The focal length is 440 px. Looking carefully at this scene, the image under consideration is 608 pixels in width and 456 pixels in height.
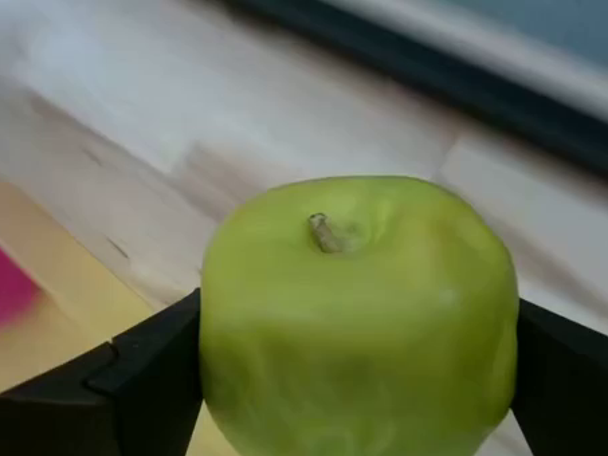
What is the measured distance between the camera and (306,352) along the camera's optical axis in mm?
74

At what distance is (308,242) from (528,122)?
146mm

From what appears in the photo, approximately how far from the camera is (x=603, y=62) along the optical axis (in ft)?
0.629

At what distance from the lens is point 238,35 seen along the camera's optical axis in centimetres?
23.5

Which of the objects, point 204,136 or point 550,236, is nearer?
point 550,236

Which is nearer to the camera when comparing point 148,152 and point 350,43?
point 350,43

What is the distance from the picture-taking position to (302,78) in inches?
8.74

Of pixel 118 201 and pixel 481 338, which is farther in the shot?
pixel 118 201

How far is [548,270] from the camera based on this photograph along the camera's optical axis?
0.591 ft

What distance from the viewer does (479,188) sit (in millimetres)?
193

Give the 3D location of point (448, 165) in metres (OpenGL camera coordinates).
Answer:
(0.066, 0.028, -0.198)

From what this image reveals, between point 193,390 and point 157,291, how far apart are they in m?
0.143

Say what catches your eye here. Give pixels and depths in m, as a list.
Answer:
- green apple [357,326]: 0.072 m

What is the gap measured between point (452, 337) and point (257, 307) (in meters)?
0.033

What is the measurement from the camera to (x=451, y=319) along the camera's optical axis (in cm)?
7.2

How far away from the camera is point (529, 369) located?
0.084 meters

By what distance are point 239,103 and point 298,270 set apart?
16.9cm

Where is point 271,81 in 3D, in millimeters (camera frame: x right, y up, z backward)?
(-17, 76, -226)
